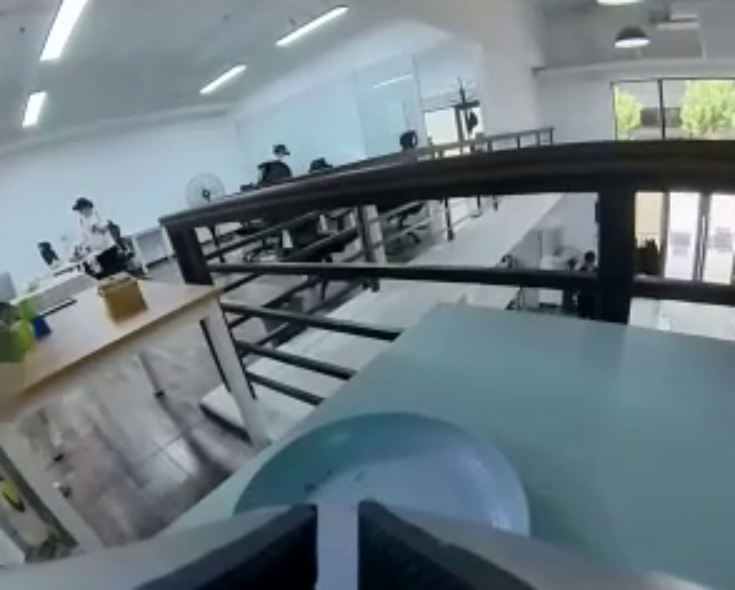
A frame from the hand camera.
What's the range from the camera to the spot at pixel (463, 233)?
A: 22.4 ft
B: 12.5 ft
B
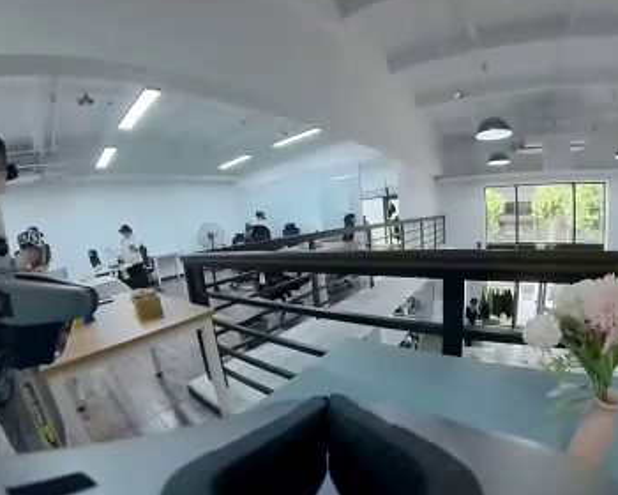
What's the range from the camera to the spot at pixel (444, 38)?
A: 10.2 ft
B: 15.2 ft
A
